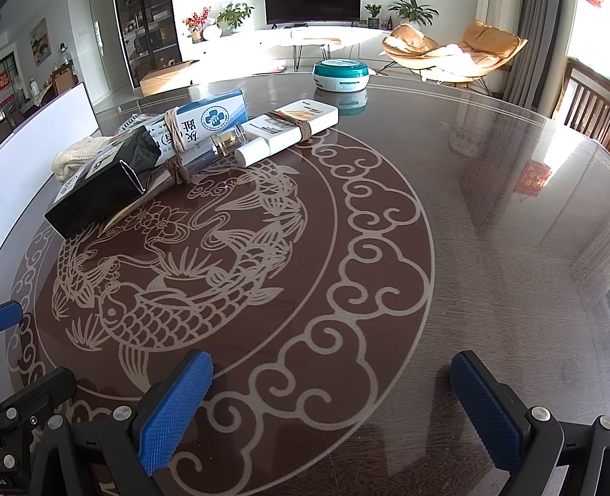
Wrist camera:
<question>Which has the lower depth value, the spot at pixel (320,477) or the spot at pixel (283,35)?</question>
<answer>The spot at pixel (320,477).</answer>
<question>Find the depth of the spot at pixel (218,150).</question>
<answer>19.4 cm.</answer>
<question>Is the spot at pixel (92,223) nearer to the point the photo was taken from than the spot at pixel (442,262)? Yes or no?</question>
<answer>No.</answer>
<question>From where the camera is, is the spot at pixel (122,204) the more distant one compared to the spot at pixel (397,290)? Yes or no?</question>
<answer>Yes.</answer>
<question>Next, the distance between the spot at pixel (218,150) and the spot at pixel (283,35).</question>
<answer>262.0 cm.</answer>
